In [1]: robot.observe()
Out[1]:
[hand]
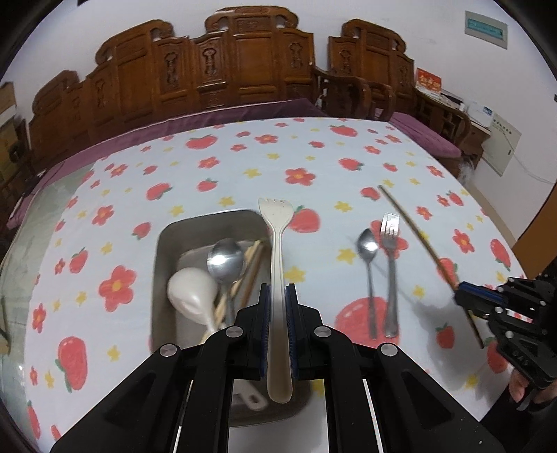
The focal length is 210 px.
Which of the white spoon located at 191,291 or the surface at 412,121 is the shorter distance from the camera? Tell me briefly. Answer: I'd say the white spoon located at 191,291.
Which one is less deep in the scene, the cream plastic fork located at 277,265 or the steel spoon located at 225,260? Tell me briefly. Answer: Pretty sure it's the cream plastic fork.
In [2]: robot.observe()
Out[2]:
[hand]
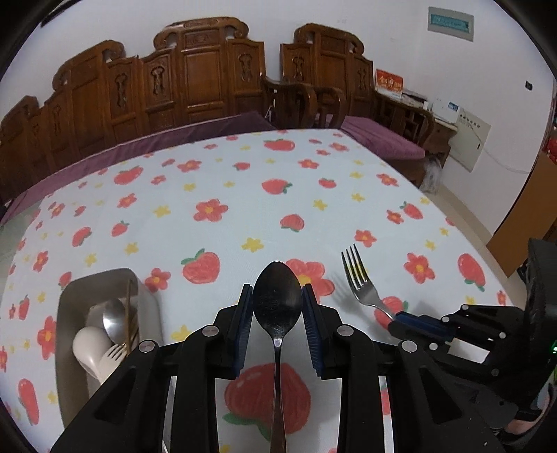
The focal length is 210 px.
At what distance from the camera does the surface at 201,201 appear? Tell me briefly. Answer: That's 13.2 inches.
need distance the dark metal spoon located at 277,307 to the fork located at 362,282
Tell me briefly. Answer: I get 4.2 inches.
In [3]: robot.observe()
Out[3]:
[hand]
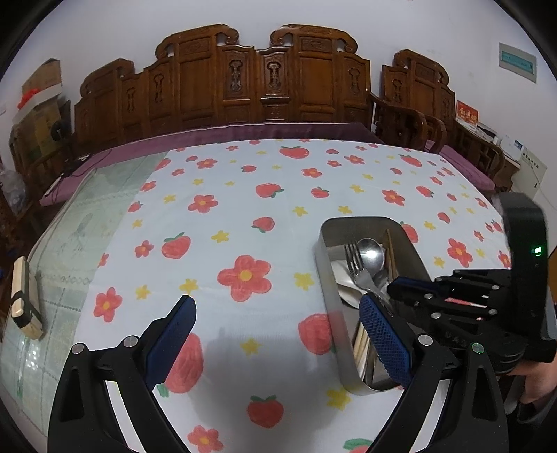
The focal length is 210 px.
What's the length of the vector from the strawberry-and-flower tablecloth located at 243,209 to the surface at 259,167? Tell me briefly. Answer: It's about 6.1 inches.
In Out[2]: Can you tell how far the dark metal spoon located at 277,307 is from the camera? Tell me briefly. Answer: 4.4 inches or so.
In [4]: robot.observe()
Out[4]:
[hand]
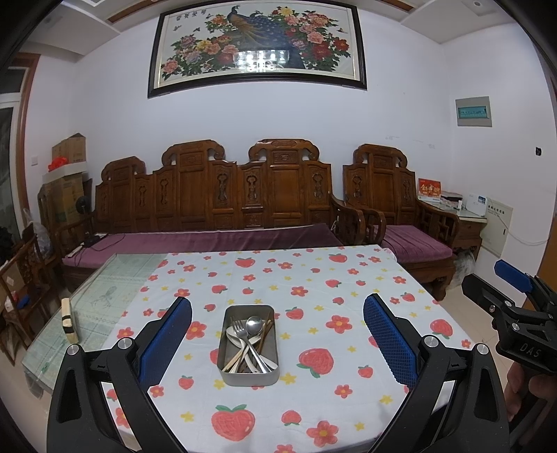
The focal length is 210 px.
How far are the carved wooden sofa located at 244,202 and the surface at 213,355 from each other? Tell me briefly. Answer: I get 48.4 inches.
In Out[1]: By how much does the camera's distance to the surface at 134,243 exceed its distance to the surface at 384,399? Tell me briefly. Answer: Looks like 8.7 inches.
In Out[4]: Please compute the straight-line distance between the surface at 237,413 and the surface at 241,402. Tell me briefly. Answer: Best guess: 1.1 inches.
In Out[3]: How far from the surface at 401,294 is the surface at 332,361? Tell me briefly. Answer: Estimated: 3.9 inches.
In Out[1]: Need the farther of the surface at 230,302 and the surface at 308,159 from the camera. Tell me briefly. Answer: The farther one is the surface at 308,159.
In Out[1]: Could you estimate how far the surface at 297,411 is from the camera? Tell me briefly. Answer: Depth: 5.9 inches.
